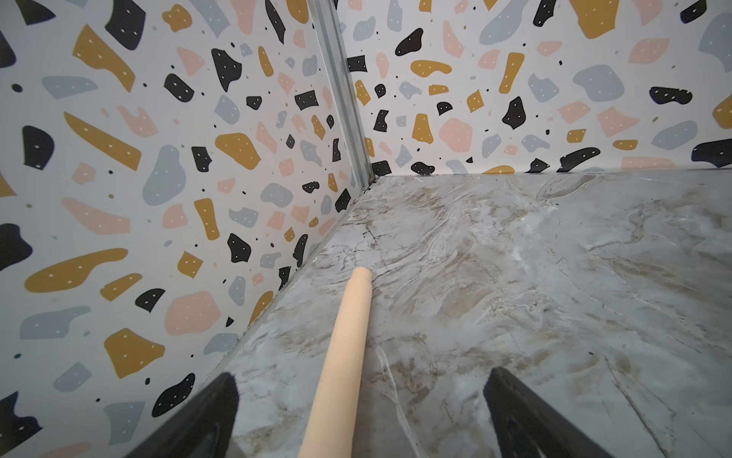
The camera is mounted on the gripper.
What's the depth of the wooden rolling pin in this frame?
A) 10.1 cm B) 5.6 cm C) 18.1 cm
C
